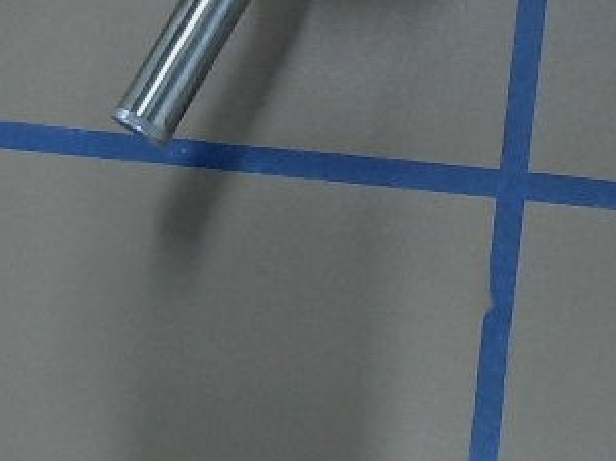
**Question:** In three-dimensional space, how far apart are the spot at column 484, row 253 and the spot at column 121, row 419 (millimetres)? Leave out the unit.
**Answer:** 144

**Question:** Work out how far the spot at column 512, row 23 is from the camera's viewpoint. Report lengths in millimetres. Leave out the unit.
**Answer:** 329

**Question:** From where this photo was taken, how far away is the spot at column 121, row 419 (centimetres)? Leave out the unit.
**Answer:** 34.7

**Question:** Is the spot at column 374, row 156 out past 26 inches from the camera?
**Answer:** Nope.

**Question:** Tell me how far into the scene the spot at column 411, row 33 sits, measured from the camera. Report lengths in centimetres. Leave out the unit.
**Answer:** 33.5

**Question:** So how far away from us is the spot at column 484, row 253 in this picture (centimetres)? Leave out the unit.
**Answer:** 32.9

